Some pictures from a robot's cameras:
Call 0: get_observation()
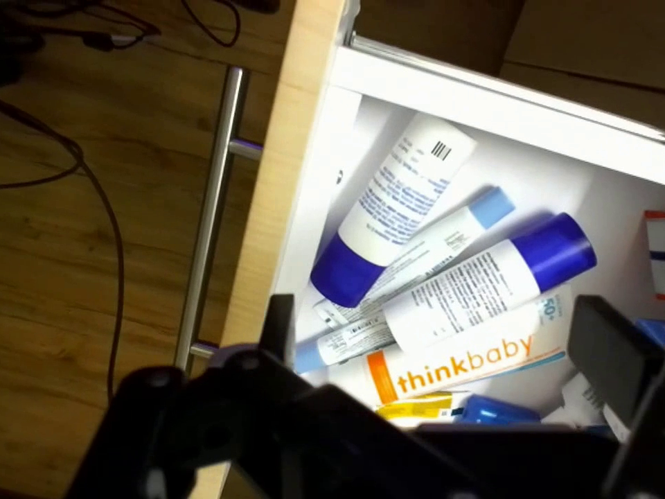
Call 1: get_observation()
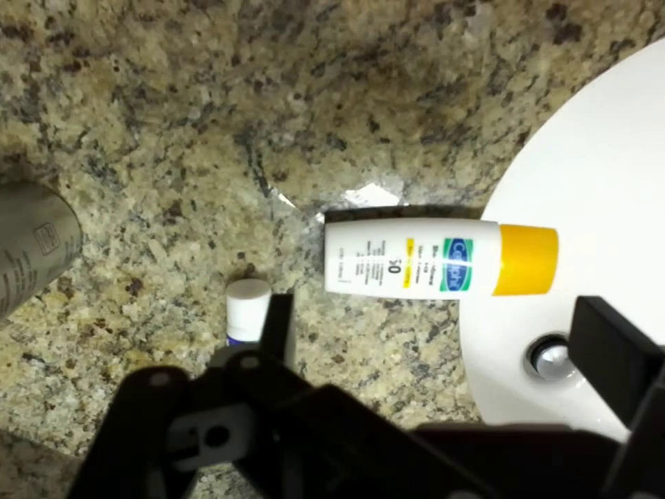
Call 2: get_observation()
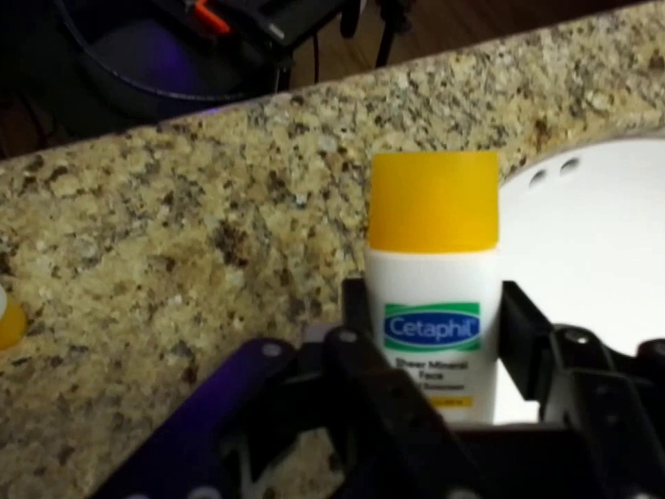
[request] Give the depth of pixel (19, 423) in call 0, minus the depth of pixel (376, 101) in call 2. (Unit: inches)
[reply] 42.2
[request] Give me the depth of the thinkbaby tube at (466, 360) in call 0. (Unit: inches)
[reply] 12.7
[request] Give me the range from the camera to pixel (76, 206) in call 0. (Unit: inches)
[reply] 44.1
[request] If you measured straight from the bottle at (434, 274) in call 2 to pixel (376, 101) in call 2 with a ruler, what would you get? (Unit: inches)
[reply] 7.8
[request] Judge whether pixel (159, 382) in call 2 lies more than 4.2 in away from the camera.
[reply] Yes.
